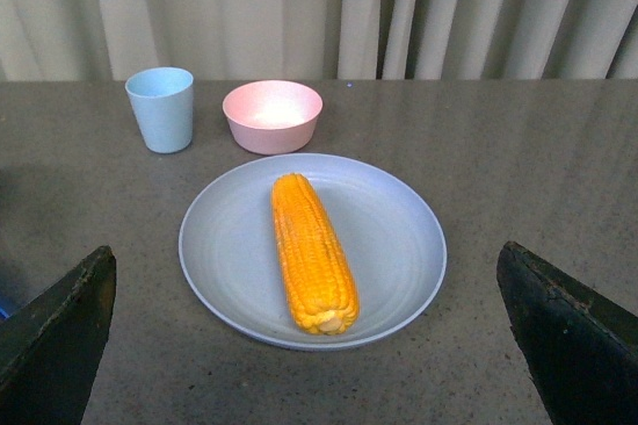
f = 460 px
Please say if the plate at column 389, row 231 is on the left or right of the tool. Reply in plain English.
It's right for the plate.
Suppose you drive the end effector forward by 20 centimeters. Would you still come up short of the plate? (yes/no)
yes
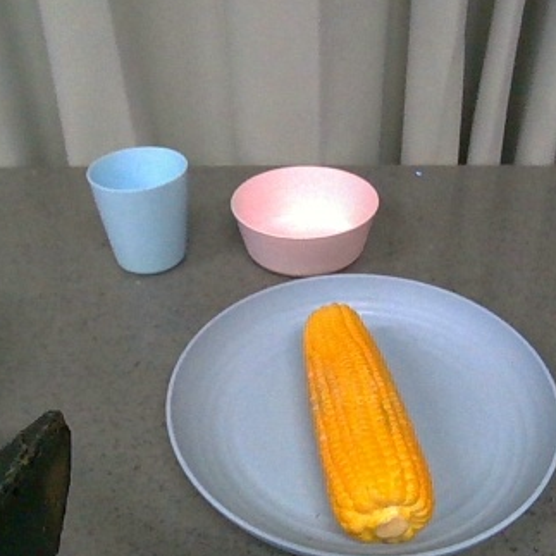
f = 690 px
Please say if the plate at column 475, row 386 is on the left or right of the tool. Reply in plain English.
It's right for the plate.
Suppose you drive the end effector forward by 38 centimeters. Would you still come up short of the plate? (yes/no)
no
